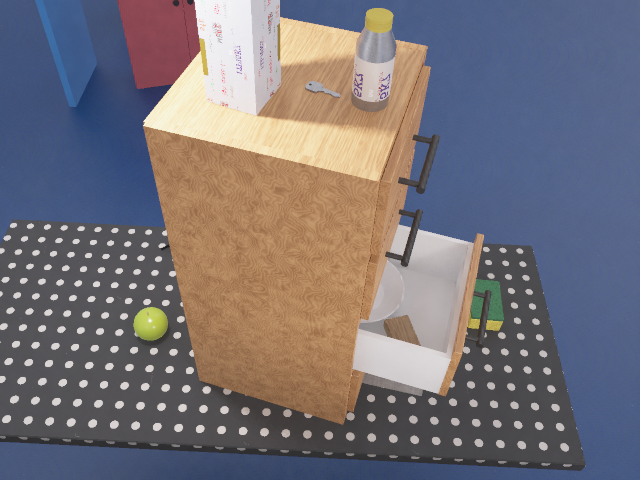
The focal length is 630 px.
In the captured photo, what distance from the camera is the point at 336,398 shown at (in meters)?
1.060

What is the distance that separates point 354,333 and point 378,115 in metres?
0.321

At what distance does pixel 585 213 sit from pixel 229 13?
7.110 feet

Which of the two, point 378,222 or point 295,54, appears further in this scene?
point 295,54

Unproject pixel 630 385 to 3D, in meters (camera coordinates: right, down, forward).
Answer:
(0.984, 0.461, 1.988)

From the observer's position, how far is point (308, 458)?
179.6cm

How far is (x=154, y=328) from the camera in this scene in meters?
1.188

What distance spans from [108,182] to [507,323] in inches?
70.17

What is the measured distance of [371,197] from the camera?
0.696 metres

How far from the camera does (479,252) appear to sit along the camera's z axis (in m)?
1.022

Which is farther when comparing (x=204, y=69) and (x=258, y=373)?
(x=258, y=373)

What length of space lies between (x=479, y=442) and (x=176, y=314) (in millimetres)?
629

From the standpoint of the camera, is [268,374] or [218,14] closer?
[218,14]

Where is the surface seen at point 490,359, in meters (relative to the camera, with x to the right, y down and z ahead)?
(0.333, 0.233, 1.225)

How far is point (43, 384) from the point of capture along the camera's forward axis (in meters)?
1.156

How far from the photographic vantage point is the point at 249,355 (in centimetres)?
104.4

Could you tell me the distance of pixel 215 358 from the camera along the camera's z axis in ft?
3.571
